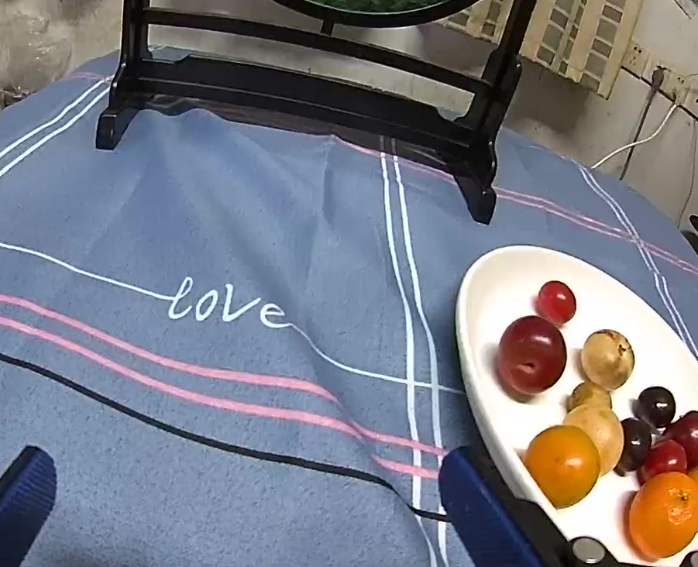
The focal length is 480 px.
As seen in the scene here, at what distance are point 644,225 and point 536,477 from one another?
49.7cm

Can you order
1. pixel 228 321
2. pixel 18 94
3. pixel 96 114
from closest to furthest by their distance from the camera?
pixel 228 321, pixel 96 114, pixel 18 94

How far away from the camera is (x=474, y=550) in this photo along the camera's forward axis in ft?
0.298

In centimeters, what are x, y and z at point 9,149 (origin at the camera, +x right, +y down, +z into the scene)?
(-24.7, -10.7, 28.0)

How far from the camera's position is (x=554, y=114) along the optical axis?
1050mm

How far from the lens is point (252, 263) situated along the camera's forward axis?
265mm

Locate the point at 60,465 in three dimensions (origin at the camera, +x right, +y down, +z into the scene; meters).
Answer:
(-0.108, 0.070, 0.147)

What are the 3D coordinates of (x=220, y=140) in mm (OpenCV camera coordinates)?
(-104, -121, 376)

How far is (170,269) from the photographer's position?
24.6cm

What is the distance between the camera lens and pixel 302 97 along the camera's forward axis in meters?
0.411

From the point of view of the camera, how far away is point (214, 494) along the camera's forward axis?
164mm

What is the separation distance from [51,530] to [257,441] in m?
0.091

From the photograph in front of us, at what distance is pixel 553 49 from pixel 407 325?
842mm

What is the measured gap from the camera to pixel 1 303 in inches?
7.44

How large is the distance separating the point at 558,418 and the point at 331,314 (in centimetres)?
14.5

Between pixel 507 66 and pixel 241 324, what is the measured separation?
1.144 feet

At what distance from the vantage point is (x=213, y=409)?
192 millimetres

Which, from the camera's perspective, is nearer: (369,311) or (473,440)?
(473,440)

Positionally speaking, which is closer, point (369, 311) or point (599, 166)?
point (369, 311)

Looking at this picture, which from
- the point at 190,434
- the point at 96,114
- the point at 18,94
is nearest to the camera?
the point at 190,434

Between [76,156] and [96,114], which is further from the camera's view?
[96,114]

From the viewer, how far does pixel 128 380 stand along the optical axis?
0.187 meters

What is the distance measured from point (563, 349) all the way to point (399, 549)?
135mm
